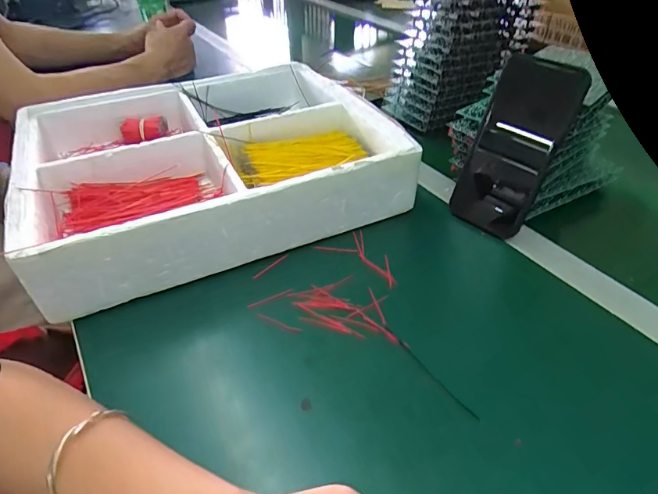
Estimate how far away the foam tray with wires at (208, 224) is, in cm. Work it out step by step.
Endpoints: (5, 258), (404, 128)
Actual size ≈ 49.3 cm
Size in pixels = sqrt((404 - 5)^2 + (258 - 128)^2) = 420 px
Focal length ≈ 440 px
Distance from the camera = focal length * actual size / size in pixels = 440 * 49.3 / 420 = 51.6 cm
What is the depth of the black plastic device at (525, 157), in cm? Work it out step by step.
Endpoints: (555, 62), (482, 230)
Actual size ≈ 18.0 cm
Size in pixels = sqrt((555 - 482)^2 + (230 - 62)^2) = 183 px
Distance from the camera = focal length * actual size / size in pixels = 440 * 18.0 / 183 = 43.3 cm
